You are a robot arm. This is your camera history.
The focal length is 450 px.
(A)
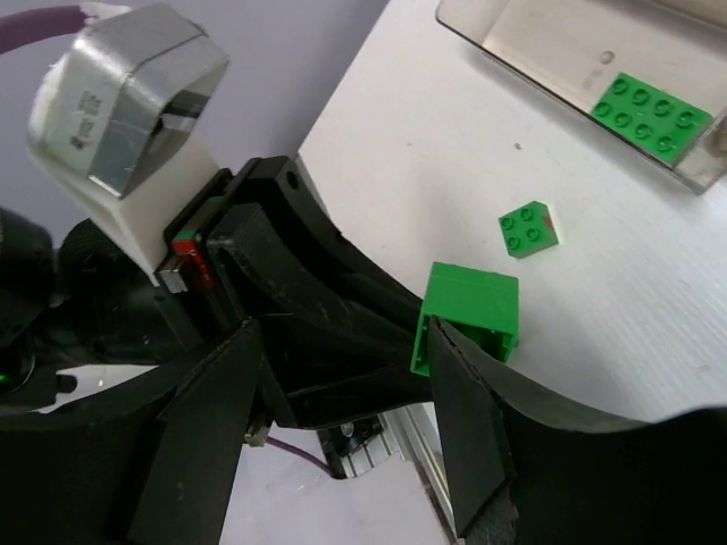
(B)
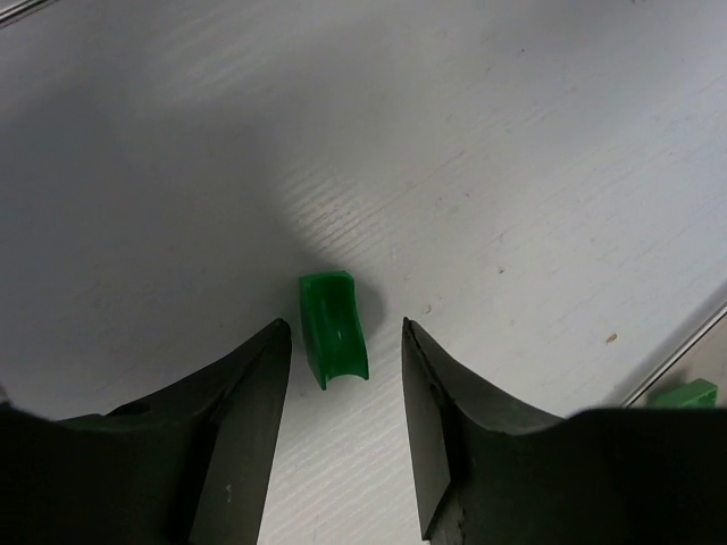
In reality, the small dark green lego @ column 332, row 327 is two centimetres wide.
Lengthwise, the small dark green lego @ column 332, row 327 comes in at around three centimetres.
